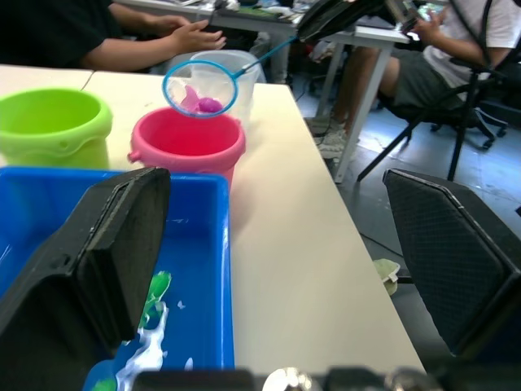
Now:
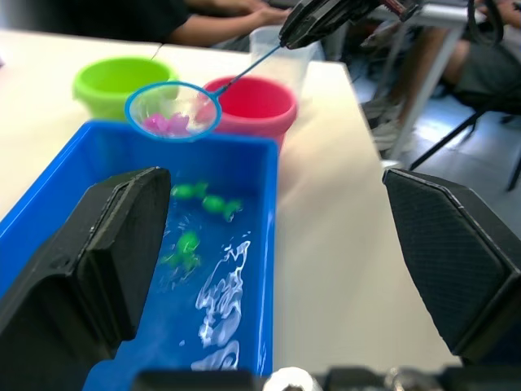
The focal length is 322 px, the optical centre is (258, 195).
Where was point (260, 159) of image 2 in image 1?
[209, 198]
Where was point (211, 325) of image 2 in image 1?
hidden
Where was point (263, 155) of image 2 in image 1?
[212, 193]
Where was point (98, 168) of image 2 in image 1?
[16, 224]
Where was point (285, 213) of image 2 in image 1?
[242, 251]
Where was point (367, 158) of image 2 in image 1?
[320, 181]
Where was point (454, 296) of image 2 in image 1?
on the gripper
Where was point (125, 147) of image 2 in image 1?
[50, 196]
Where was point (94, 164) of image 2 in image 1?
[11, 219]
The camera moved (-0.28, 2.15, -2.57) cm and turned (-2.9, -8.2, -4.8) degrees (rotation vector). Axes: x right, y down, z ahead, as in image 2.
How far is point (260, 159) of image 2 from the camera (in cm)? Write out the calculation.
In image 1: (209, 198)
Lens distortion: small
Corrected for the turn = (209, 198) rotated by (2.9, 8.2, 4.8) degrees = (256, 180)
Parallax in y = 180 − 159 = 21 px
Pixels from centre = 180 − 195 = -15 px
Depth = (focal length × move down − pixels from centre × move ahead) / parallax = (322 × 2.15 − (-15) × (-2.57)) / 21 = (692.3 − 38.55) / 21 = 653.75 / 21 = 31.1 cm
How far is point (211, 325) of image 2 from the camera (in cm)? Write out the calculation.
In image 1: hidden, so can't triangulate
Depth ≈ 24.4 cm
